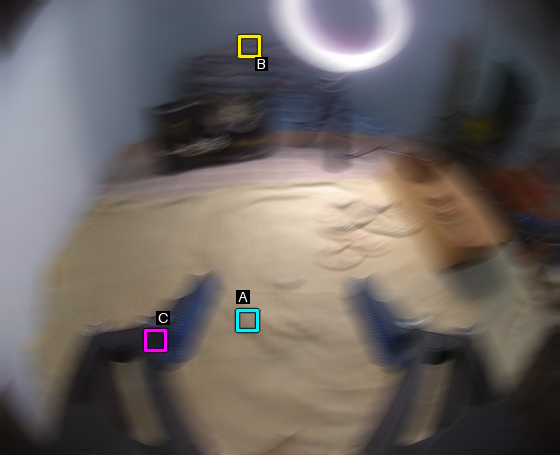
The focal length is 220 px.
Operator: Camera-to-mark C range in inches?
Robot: 2.4
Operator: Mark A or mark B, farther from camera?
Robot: mark B
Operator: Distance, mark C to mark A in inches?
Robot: 6.3
